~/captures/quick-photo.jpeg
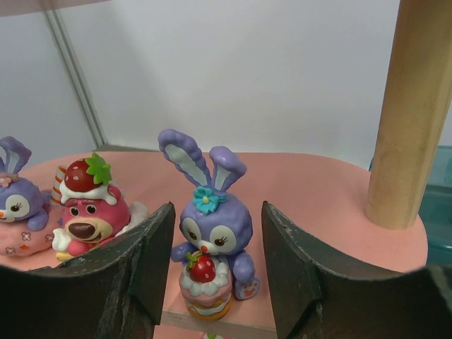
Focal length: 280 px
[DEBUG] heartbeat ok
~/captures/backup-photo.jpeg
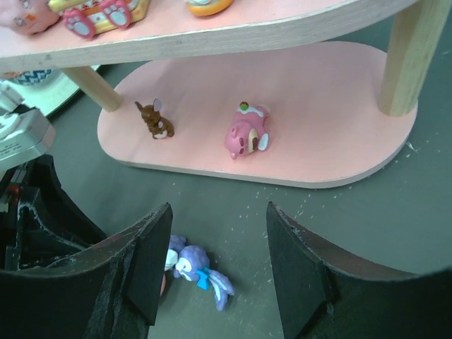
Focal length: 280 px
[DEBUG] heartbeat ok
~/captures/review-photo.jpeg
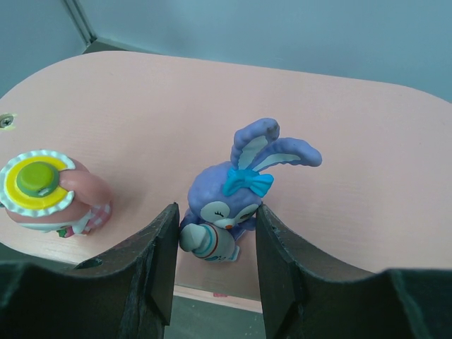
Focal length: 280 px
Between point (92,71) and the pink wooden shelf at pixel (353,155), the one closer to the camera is the pink wooden shelf at pixel (353,155).
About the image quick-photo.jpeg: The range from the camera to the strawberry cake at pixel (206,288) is 5.0 in.
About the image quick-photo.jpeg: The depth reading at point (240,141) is 27.8 in.
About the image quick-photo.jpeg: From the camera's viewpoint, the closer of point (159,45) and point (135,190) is point (135,190).
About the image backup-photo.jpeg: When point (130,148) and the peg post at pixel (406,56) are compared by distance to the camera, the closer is the peg post at pixel (406,56).
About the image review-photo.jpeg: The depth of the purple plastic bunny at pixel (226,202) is 4.8 in.
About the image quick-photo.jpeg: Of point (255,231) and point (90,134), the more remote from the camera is point (90,134).
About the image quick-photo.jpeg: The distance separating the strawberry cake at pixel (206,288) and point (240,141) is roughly 23.4 in.
